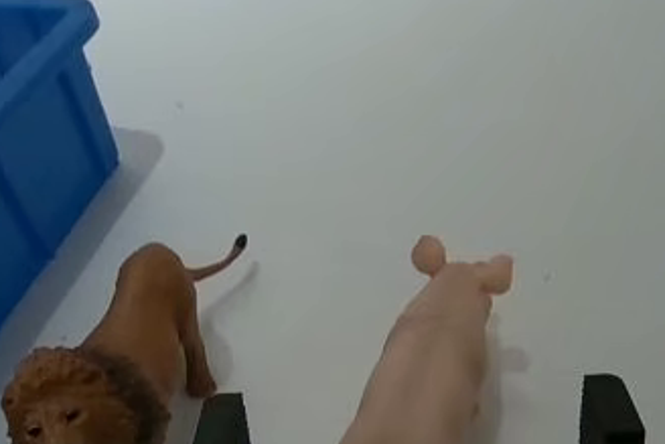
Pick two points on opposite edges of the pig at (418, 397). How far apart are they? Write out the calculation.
Actual span ≈ 3.0 cm
Edge pixels: (369, 378), (475, 419)
Span in pixels = sqrt((475 - 369)^2 + (419 - 378)^2) = 114 px
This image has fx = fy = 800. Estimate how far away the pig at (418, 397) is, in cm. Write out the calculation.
Distance = focal length * actual span / span in pixels = 800 * 3.0 / 114 = 21.1 cm
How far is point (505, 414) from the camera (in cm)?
25.0
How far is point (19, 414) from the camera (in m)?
0.17
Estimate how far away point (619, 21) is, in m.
0.40
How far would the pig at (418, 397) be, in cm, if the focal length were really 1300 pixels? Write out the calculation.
Distance = focal length * actual span / span in pixels = 1300 * 3.0 / 114 = 34.2 cm
